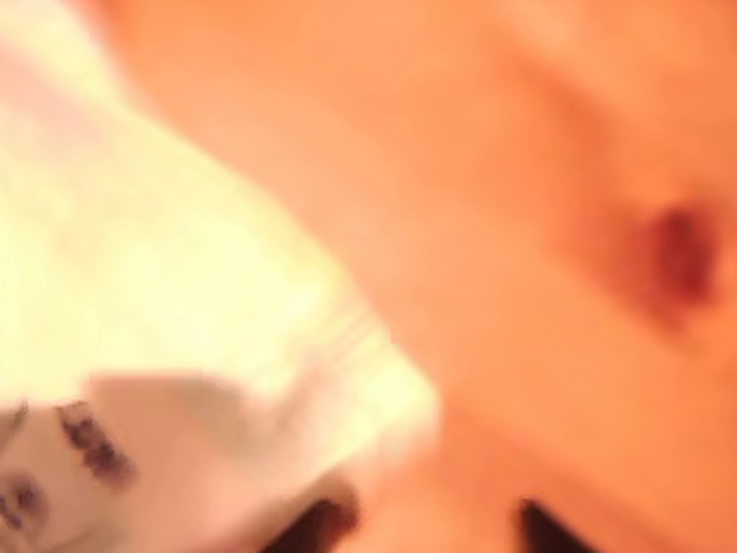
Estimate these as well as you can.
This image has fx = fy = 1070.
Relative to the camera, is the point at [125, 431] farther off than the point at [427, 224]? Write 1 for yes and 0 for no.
0
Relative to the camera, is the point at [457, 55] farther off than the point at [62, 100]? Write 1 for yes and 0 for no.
1
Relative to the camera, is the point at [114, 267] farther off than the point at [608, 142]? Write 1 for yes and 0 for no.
0
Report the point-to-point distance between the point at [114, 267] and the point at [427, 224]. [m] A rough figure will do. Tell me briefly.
I get 0.08 metres.
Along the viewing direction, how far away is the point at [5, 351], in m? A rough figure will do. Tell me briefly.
0.24 metres from the camera.
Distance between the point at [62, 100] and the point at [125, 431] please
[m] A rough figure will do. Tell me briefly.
Just about 0.08 metres.
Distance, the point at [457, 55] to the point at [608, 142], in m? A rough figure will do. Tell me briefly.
Roughly 0.05 metres.
